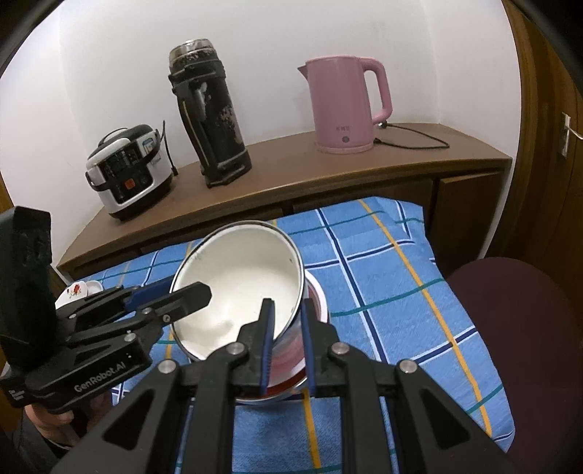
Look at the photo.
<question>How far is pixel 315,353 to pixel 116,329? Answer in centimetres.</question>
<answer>Straight line: 10.3 centimetres.</answer>
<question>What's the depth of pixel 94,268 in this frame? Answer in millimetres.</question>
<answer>I'd say 436 millimetres.</answer>
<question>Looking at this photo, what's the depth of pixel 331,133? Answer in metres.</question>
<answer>That's 0.441 metres.</answer>
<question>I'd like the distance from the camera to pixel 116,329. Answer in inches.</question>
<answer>3.5 inches, roughly.</answer>
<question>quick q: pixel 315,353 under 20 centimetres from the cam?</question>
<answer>yes</answer>
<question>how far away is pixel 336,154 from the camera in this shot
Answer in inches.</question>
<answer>Close to 18.3 inches.</answer>
